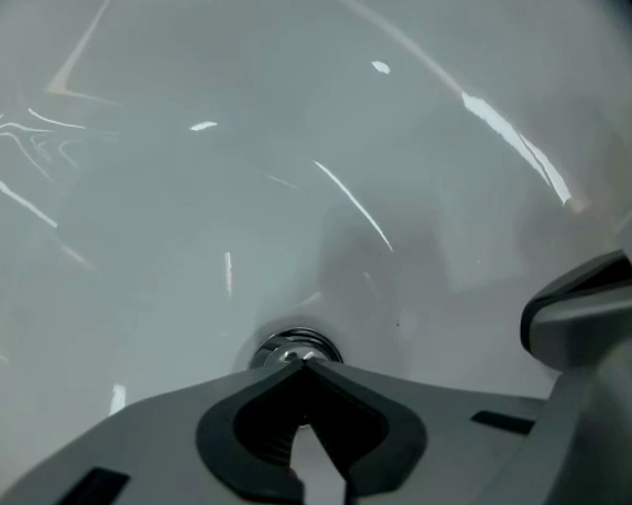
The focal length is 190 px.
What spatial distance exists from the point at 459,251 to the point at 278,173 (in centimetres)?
17.0

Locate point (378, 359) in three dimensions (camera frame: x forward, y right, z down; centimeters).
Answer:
(13.5, 5.1, 8.4)

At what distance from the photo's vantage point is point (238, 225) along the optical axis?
12.7 cm

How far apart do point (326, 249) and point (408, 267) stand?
72 mm

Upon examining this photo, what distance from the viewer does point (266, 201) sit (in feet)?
0.429

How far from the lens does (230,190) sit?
128mm

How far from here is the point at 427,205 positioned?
5.99 inches

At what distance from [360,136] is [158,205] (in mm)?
167

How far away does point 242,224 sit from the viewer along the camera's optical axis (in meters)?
0.127

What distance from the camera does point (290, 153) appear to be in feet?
0.446

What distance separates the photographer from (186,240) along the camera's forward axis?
0.392 feet

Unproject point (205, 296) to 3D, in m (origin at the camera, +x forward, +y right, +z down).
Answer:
(0.118, -0.077, 0.030)

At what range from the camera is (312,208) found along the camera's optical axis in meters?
0.134

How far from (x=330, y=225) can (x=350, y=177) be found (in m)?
0.041
